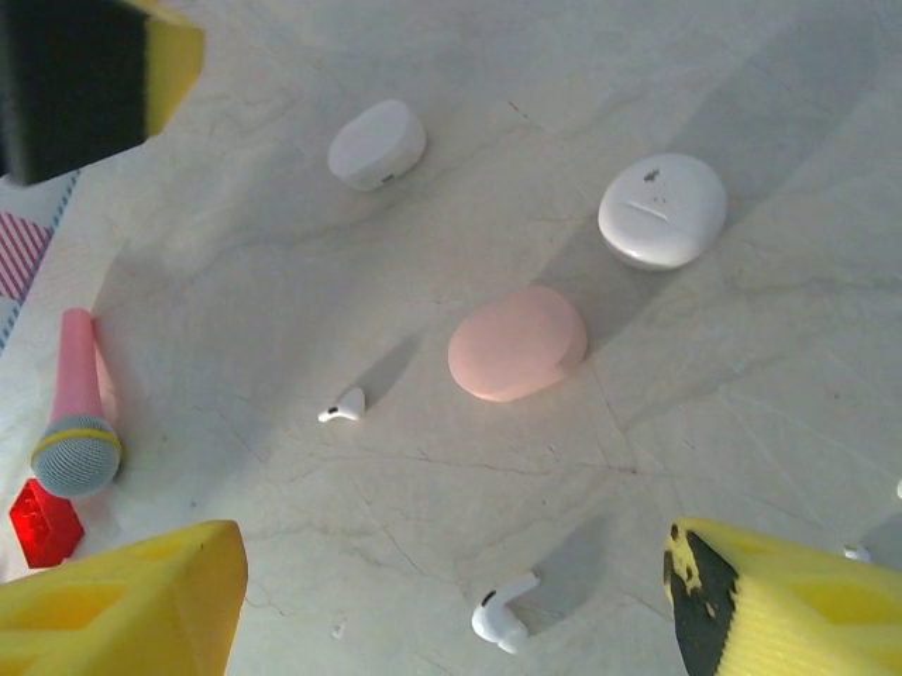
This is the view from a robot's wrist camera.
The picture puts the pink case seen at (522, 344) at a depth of 22.8 cm.
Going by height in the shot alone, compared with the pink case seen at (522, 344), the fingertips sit lower.
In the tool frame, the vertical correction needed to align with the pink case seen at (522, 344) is 3.0 cm down.
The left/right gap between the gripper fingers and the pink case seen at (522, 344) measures 3.0 cm right.
